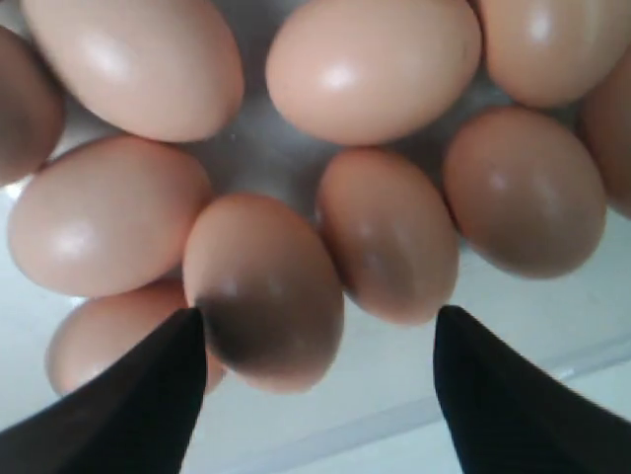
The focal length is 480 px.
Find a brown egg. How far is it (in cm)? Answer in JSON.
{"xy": [525, 187], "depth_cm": 12.6}
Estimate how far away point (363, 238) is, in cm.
13.0
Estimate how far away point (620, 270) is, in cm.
20.5
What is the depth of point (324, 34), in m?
0.115
